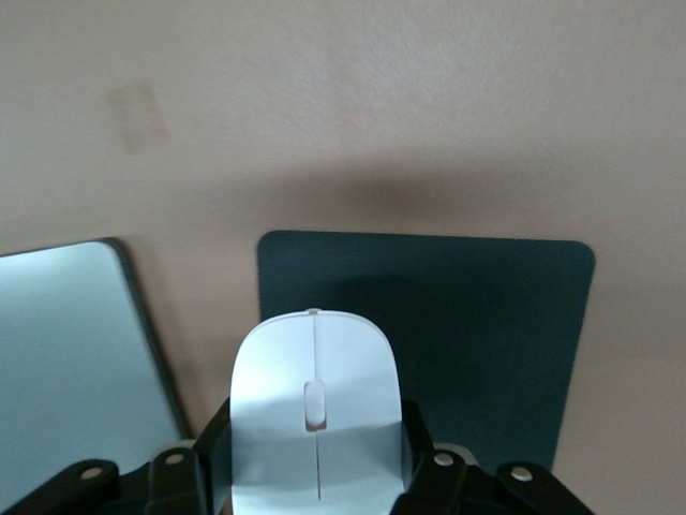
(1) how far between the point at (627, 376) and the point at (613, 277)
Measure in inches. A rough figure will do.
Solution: 2 in.
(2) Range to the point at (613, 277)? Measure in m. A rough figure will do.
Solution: 0.20 m.
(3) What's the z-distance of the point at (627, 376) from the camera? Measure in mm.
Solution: 213 mm.
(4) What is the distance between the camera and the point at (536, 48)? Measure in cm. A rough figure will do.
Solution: 17 cm.
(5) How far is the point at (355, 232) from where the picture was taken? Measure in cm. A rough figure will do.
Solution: 20 cm.
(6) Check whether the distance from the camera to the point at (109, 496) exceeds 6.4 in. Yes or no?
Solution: No.
